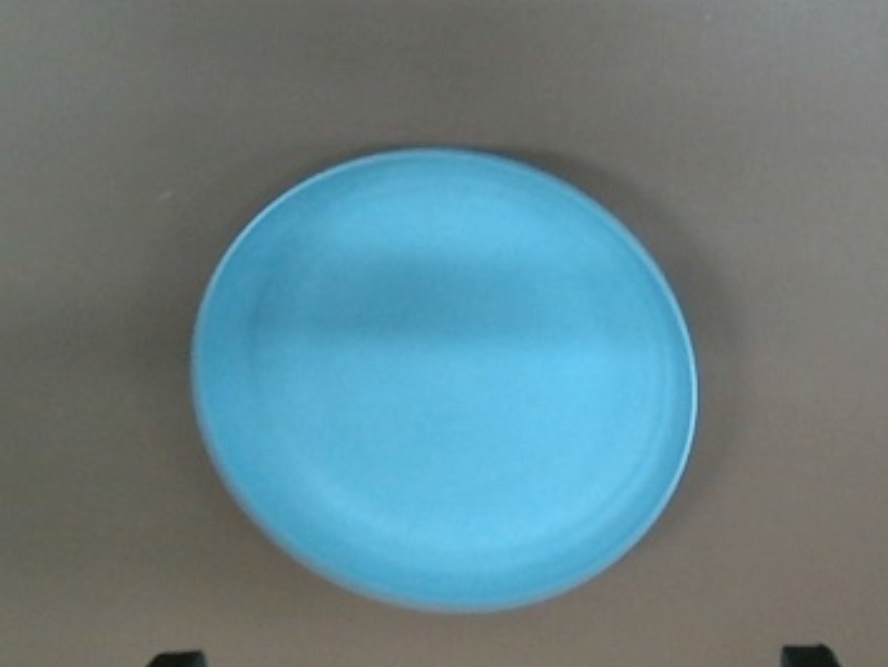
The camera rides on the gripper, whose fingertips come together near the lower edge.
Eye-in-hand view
Tell me whether the blue plate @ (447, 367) is above or below the gripper axis in the wrist view, and how far. [meters]
Approximately 0.008 m up.
Figure out whether the blue plate lies left or right of the hand.
My answer: left.
Determine if the end effector, advanced 0.5 m along its pointing direction, would still be short of the blue plate.
No.
